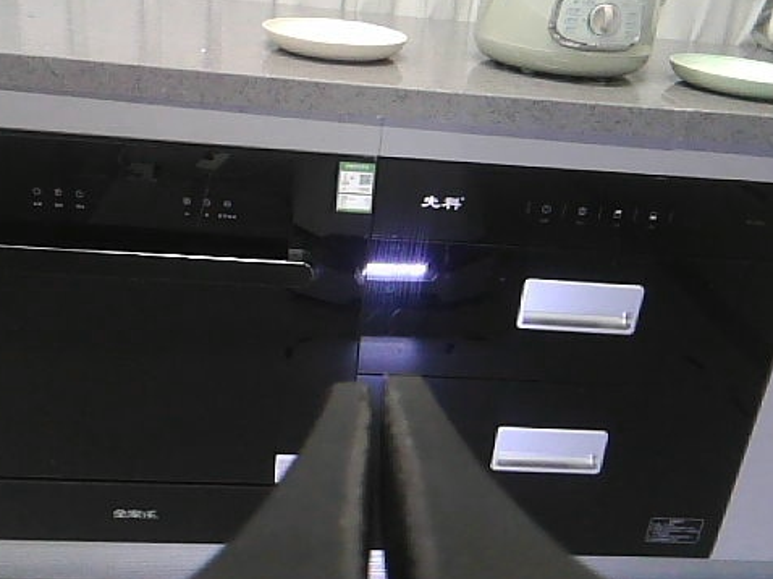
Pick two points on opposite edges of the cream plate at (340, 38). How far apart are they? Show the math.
Real span ~ 17.5 cm
Edges: (268, 34), (404, 43)
Span in pixels = sqrt((404 - 268)**2 + (43 - 34)**2) = 136 px
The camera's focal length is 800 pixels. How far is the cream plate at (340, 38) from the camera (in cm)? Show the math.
Depth = focal length * real span / span in pixels = 800 * 17.5 / 136 = 102.9 cm
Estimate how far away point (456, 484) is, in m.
0.09
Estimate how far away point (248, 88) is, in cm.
92.3
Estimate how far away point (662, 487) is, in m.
1.21
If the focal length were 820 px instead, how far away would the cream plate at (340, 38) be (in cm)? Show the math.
Depth = focal length * real span / span in pixels = 820 * 17.5 / 136 = 105.5 cm
